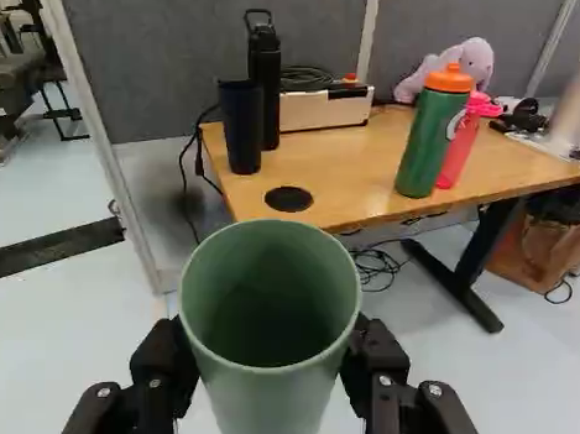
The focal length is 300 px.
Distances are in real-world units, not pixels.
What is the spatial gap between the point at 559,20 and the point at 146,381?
5.832 feet

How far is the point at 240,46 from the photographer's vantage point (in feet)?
2.998

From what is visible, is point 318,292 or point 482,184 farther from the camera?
point 482,184

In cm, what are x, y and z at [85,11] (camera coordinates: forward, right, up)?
(74.4, -49.9, 49.9)

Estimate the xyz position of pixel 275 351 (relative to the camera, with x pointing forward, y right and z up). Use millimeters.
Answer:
(203, -11, -97)

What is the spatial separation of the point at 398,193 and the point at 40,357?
4.262 feet

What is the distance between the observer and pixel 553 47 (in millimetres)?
1308

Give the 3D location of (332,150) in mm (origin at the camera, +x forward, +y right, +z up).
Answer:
(789, 104, 167)

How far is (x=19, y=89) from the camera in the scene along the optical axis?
7.575 ft

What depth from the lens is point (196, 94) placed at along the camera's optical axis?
933mm

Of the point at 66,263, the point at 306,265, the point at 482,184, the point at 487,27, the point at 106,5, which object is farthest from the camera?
the point at 66,263

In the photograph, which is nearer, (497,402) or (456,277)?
(497,402)

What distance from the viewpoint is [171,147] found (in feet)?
3.195

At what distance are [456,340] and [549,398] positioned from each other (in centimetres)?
31.3

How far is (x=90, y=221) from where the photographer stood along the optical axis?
1673 millimetres

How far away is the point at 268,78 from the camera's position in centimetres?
69.1

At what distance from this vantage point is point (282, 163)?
2.342 ft

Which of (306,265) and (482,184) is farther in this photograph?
(482,184)

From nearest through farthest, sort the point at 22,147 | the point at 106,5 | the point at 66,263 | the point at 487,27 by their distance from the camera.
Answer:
the point at 106,5 → the point at 487,27 → the point at 66,263 → the point at 22,147

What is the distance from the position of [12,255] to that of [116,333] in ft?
2.818

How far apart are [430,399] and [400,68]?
48.26 inches

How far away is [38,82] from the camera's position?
2.653 meters

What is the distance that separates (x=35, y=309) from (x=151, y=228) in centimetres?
64.3
